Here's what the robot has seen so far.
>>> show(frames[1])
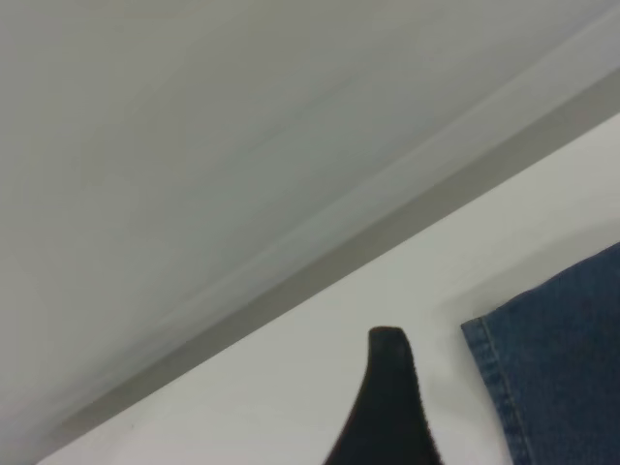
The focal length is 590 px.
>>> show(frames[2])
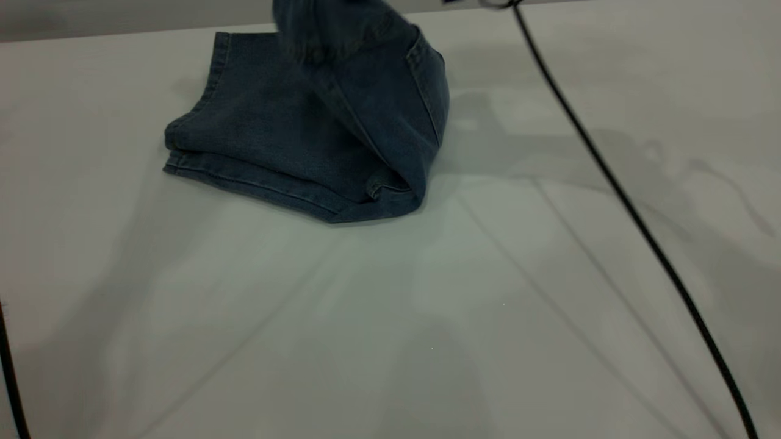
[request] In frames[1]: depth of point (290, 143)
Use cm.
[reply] 44.8 cm
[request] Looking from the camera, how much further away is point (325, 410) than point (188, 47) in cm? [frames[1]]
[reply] 17.5 cm
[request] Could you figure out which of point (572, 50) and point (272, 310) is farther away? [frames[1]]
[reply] point (272, 310)
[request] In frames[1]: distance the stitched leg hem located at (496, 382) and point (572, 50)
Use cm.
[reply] 27.2 cm
